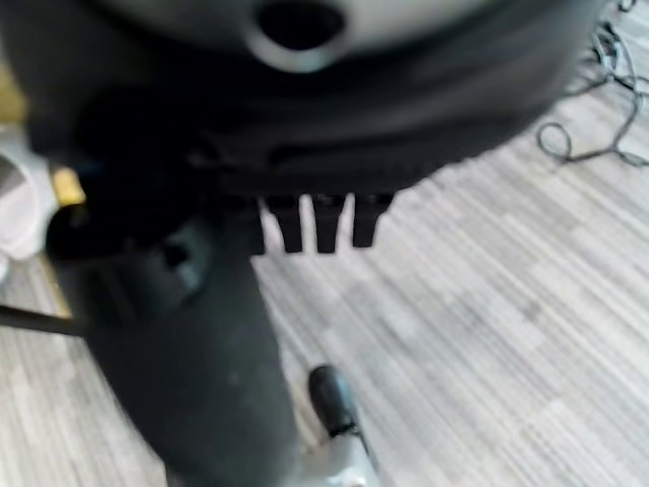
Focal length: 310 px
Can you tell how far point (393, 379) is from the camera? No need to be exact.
20 in

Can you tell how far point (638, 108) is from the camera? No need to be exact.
23 in

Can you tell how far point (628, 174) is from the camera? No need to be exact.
22 in

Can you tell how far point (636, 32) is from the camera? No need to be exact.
25 in

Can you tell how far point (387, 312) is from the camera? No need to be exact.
21 in

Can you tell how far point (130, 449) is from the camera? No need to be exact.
21 in

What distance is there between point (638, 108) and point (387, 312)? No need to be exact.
25 in

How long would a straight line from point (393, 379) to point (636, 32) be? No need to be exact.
35 in

